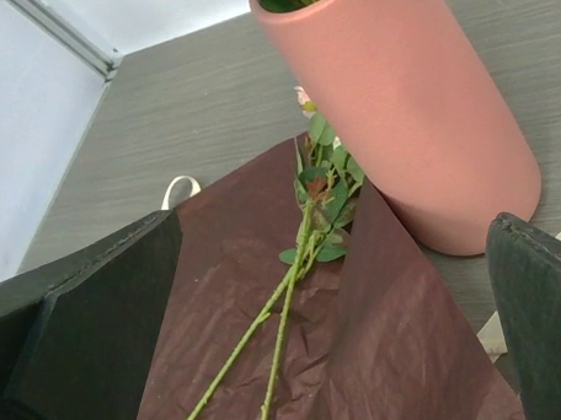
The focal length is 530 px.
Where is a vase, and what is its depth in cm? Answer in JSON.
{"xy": [377, 49], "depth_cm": 27.5}
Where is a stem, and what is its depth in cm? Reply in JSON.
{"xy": [289, 276], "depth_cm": 51.6}
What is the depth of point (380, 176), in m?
0.372
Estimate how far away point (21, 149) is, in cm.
89.4
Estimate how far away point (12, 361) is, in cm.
7.5
